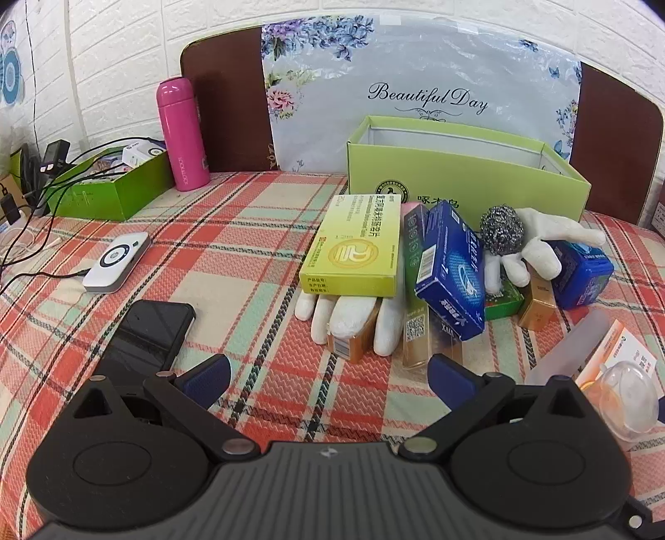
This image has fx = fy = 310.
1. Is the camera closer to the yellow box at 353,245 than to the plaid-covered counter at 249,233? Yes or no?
yes
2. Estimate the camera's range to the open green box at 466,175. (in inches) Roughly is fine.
about 11 in
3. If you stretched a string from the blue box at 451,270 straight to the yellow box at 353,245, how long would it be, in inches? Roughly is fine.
about 3 in
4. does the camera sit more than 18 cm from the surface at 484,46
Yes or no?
yes
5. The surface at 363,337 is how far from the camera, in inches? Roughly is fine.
about 8 in
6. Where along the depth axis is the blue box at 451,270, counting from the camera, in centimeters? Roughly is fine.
about 19 cm
